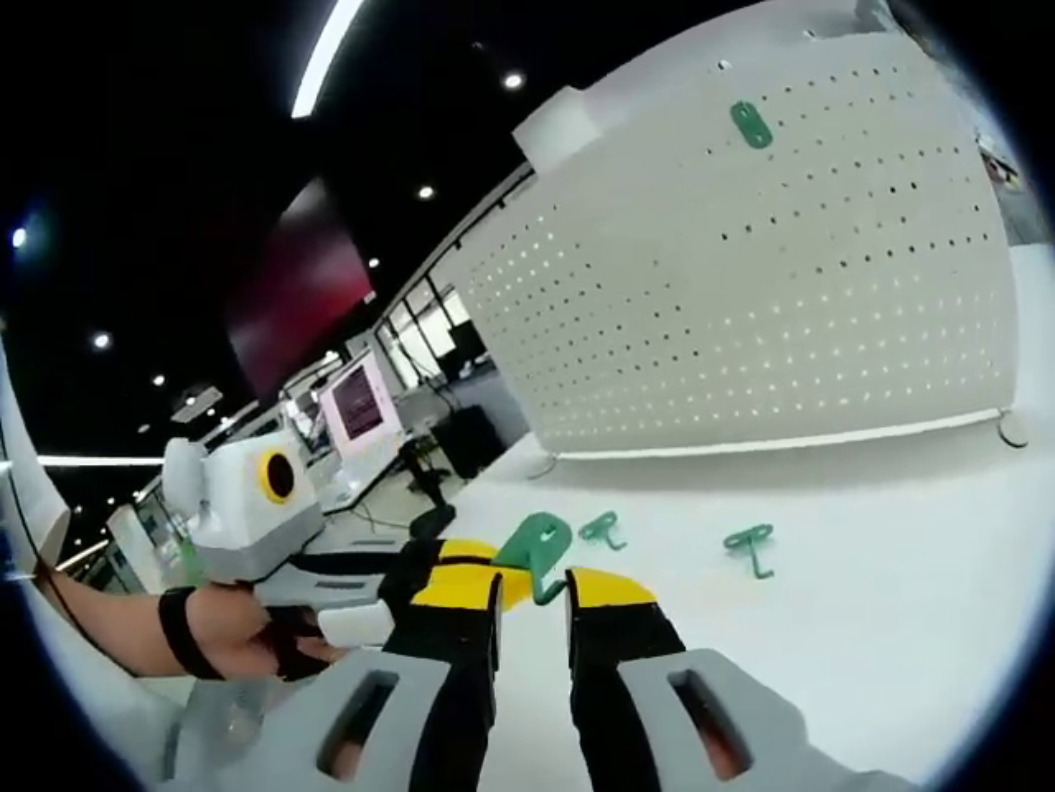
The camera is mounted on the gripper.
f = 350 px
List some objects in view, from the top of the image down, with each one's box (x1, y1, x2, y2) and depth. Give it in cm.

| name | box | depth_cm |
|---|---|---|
| large red screen | [227, 182, 373, 398] | 62.2 |
| computer monitor | [450, 322, 486, 361] | 295.9 |
| computer monitor | [437, 348, 467, 383] | 298.8 |
| computer monitor | [318, 351, 404, 498] | 85.2 |

